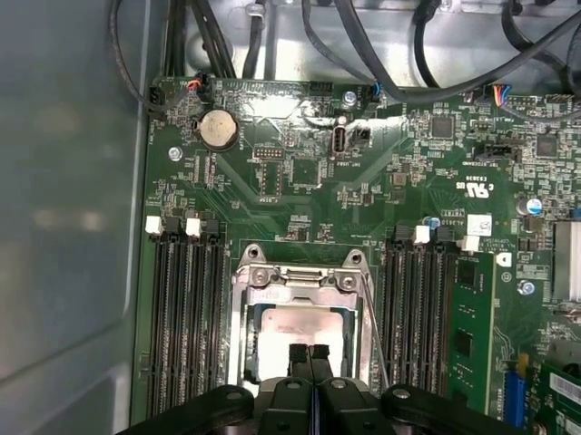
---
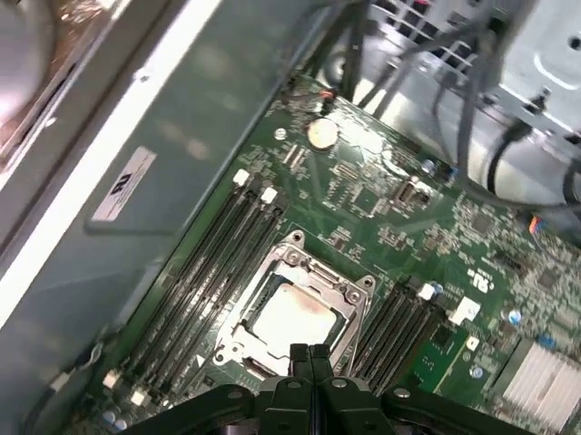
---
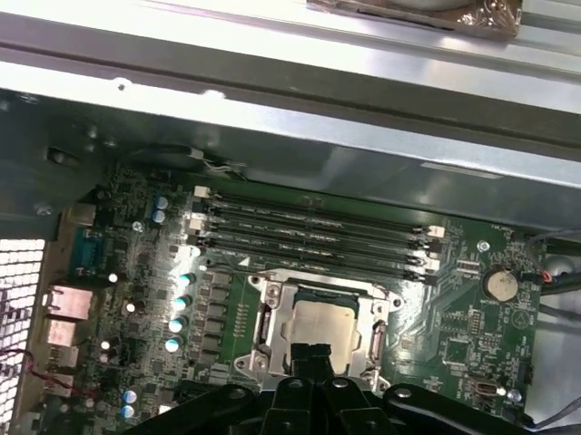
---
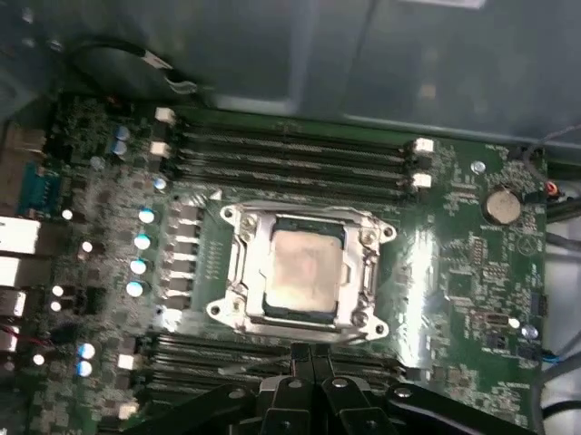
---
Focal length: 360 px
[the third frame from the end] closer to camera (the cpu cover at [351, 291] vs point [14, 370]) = point [14, 370]
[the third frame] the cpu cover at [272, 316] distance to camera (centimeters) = 22.8
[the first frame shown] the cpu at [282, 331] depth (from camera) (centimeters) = 18.7
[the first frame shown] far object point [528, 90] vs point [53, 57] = point [528, 90]
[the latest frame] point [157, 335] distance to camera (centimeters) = 19.9
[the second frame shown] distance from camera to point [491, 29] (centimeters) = 18.2
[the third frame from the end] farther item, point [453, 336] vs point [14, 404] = point [453, 336]
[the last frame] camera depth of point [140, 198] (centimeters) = 21.1
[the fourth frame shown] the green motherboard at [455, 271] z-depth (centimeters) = 21.0
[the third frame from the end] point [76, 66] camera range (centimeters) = 26.3
